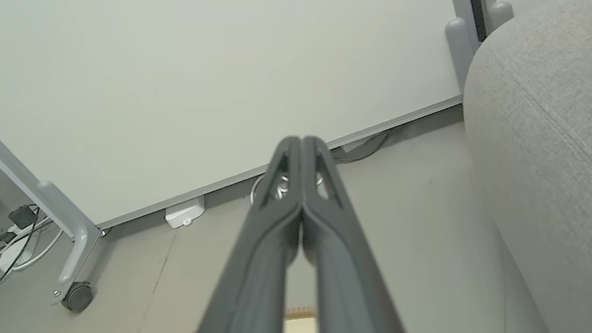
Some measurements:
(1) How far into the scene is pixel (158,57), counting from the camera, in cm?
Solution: Estimated at 71.8 cm.
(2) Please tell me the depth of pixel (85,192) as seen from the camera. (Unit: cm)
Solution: Roughly 92.9 cm.
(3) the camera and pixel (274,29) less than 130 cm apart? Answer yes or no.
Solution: yes
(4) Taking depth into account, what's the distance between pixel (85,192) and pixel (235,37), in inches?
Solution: 21.1 in
